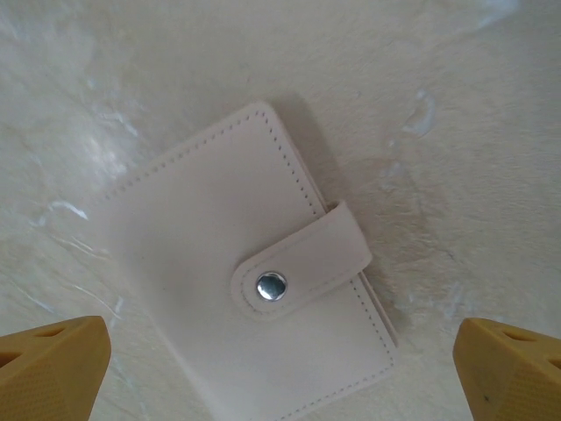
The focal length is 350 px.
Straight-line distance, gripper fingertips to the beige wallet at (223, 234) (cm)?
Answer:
3.7 centimetres.
